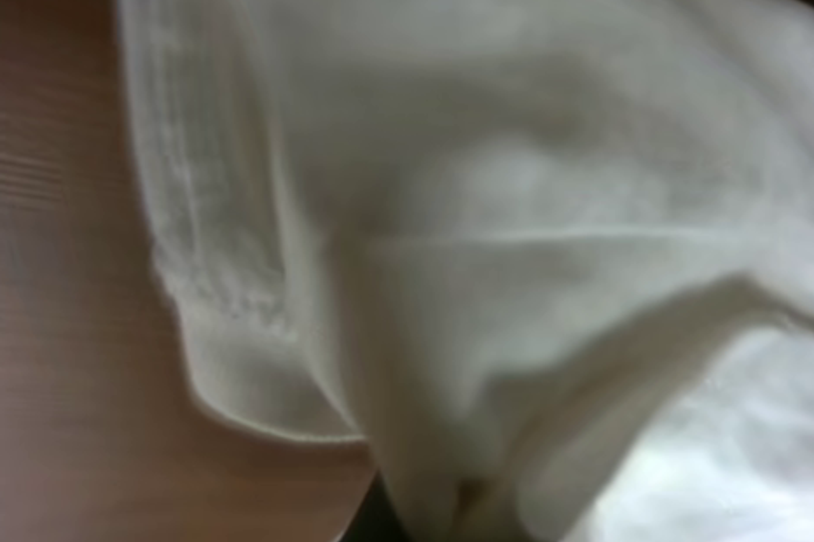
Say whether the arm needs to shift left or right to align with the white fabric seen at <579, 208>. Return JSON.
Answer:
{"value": "right"}
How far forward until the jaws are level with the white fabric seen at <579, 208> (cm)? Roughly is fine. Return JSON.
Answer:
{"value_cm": 4}
